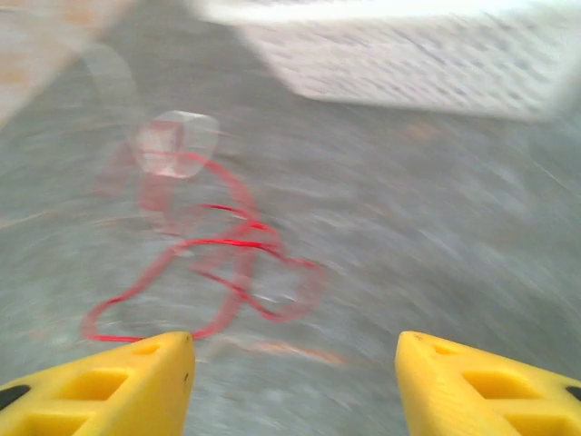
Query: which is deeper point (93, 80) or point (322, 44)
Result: The farther one is point (93, 80).
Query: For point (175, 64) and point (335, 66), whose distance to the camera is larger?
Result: Point (175, 64), I'd say.
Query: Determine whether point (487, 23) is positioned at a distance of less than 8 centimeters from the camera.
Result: no
